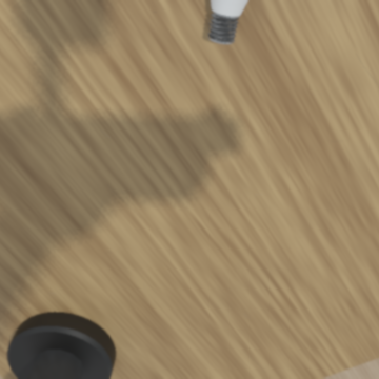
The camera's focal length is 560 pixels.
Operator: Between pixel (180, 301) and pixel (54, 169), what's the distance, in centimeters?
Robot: Approximately 15.0 cm.
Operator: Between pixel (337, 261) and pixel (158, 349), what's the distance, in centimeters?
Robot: Approximately 17.9 cm.
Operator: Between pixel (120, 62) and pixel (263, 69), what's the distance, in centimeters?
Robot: Approximately 9.1 cm.
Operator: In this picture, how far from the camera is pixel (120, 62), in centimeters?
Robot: Approximately 36.4 cm.
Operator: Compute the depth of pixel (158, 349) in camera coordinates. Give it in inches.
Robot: Approximately 19.7 in.
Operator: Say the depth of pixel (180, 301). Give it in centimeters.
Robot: Approximately 46.8 cm.
